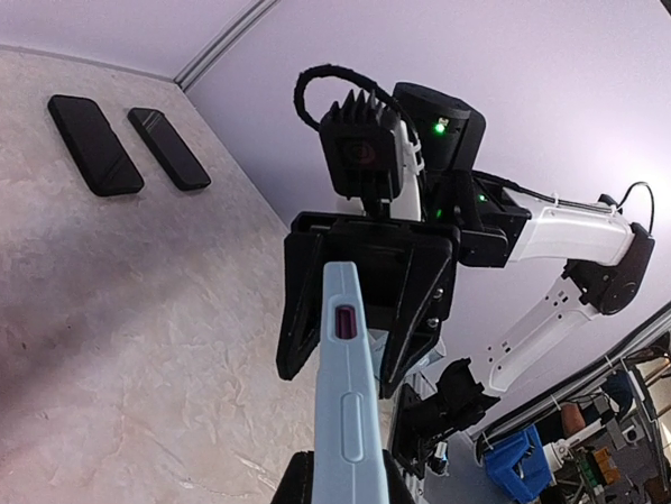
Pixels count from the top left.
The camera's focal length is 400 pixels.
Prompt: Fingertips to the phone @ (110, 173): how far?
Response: 39.1 cm.

